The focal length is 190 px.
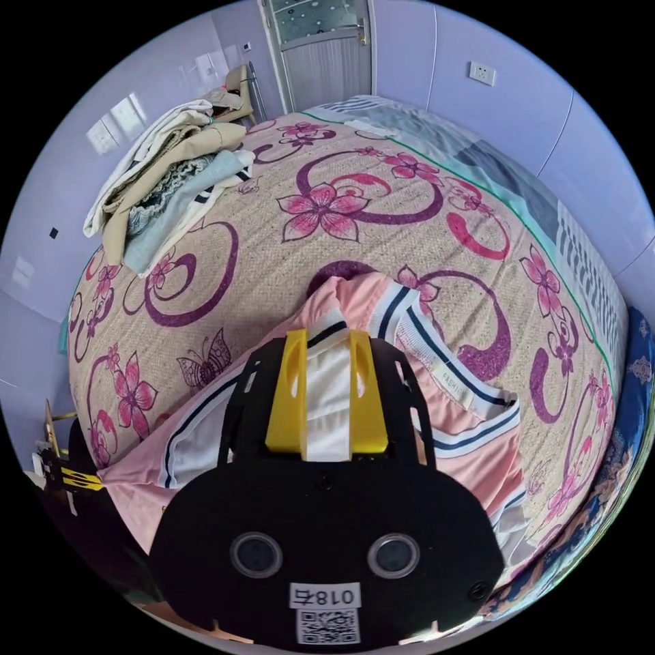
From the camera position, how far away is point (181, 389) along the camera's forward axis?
195mm

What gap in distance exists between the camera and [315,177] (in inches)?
10.31

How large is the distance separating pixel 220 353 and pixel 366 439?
203 millimetres

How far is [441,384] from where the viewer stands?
0.545 ft

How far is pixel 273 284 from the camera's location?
0.214 meters

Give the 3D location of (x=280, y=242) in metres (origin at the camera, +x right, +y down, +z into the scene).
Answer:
(-0.064, -0.118, 0.227)

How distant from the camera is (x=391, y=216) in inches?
8.88

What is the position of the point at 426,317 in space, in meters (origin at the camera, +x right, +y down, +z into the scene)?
(0.101, -0.017, 0.185)

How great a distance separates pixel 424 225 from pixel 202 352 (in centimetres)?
33.2

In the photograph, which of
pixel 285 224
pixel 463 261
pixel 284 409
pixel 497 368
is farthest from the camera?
pixel 285 224

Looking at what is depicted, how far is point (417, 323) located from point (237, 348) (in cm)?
19.7

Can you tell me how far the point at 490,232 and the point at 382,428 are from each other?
13.03 inches

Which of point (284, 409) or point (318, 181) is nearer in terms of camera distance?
point (284, 409)

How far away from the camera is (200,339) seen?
21.0 centimetres

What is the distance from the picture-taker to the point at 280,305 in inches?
8.16

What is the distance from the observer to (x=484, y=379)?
0.166 metres

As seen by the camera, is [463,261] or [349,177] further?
[349,177]

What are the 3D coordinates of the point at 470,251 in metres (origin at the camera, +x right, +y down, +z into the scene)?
(0.189, -0.111, 0.203)

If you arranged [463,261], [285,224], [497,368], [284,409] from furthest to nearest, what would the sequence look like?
[285,224] → [463,261] → [497,368] → [284,409]

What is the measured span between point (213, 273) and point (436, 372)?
0.971ft

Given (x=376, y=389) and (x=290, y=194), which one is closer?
(x=376, y=389)

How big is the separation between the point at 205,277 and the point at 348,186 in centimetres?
25.7

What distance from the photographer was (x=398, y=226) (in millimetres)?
220
